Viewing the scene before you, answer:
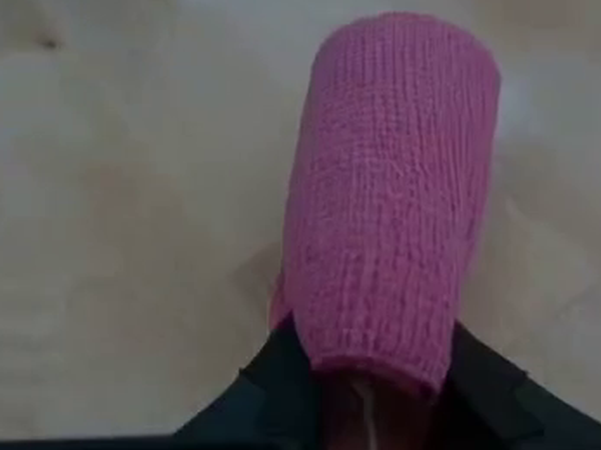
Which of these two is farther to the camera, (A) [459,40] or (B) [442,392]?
(A) [459,40]

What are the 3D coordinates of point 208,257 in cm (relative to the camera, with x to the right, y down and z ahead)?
(-2.5, 0.9, 15.4)

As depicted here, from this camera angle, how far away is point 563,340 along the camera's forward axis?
137mm

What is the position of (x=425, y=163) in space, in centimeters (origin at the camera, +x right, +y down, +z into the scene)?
(2.2, -1.1, 9.7)

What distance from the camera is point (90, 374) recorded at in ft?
0.428

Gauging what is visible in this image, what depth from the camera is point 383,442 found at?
3.40 inches

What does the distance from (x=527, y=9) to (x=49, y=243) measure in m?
0.217

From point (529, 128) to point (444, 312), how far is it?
0.424ft

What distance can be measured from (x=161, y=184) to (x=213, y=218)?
22mm

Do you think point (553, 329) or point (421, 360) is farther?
point (553, 329)

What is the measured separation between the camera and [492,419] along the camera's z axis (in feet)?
0.205

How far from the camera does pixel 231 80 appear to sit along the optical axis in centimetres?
20.8

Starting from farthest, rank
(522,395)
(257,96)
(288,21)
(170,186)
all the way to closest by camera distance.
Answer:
(288,21)
(257,96)
(170,186)
(522,395)

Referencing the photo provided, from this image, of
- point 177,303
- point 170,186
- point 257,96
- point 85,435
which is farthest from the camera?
point 257,96

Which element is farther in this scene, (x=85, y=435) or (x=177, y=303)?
(x=177, y=303)

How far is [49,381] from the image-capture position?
129mm

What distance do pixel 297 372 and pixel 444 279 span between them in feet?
0.097

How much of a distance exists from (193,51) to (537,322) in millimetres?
159

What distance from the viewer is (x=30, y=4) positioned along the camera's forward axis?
0.243 m

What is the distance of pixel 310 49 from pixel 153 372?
144 mm

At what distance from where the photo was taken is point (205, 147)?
18.3 centimetres

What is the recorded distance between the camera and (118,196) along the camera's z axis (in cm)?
16.8

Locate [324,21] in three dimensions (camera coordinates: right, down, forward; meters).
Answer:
(0.010, -0.086, 0.237)
